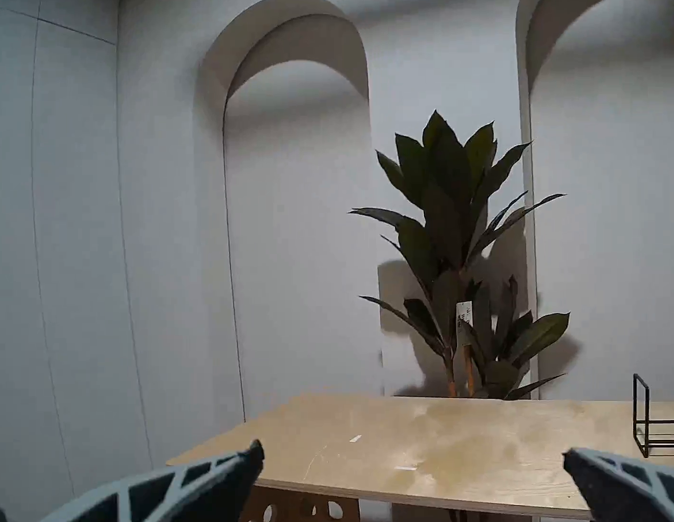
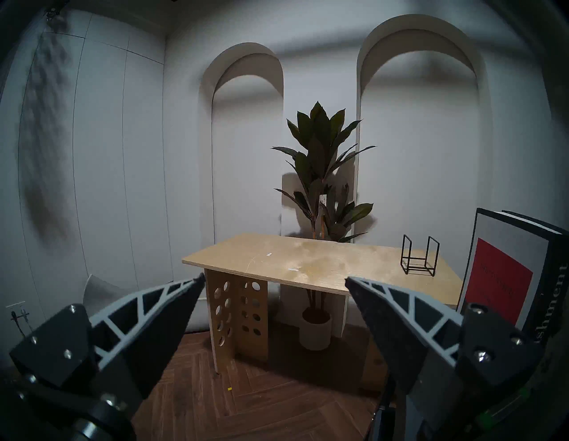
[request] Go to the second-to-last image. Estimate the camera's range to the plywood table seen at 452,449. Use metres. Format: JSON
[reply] {"value_m": 0.93}
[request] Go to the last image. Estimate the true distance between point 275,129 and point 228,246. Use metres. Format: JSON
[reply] {"value_m": 1.03}
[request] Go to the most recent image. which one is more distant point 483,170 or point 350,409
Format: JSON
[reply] {"value": "point 483,170"}
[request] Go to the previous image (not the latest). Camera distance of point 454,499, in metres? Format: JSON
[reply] {"value_m": 0.72}
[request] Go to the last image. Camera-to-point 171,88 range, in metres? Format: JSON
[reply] {"value_m": 1.77}
